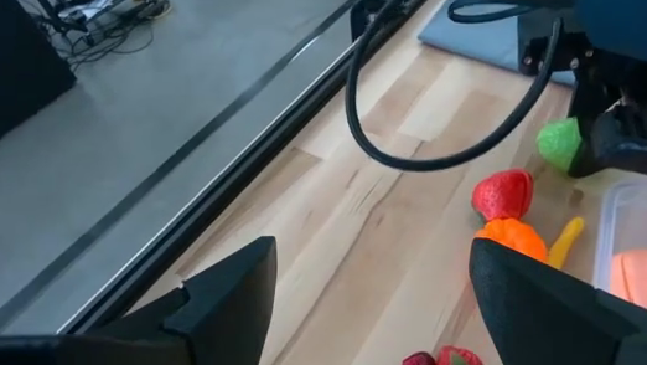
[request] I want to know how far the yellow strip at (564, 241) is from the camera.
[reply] About 30.1 centimeters
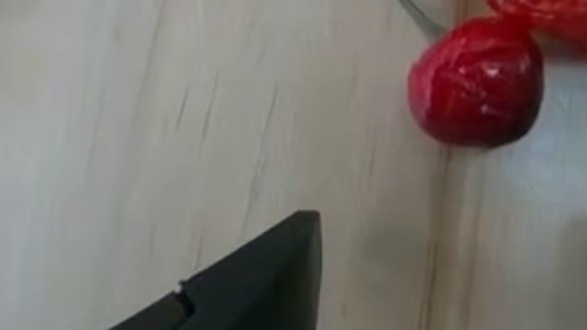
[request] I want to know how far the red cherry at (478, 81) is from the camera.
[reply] About 9.9 centimeters
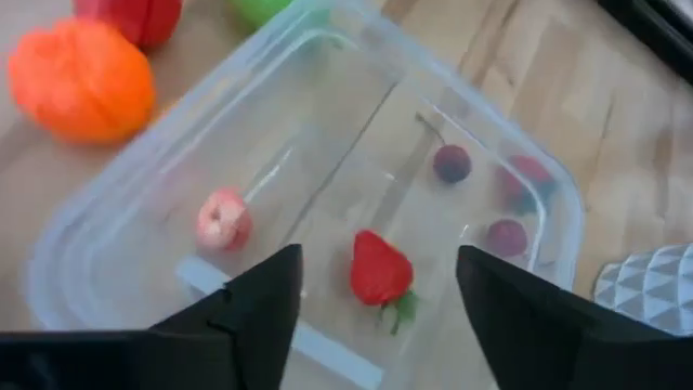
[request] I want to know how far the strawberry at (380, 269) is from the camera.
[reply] About 16.8 centimeters
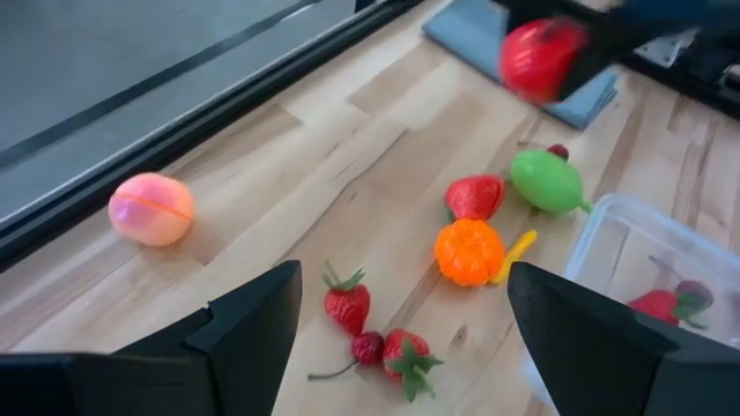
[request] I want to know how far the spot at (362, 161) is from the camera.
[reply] About 35.6 centimeters
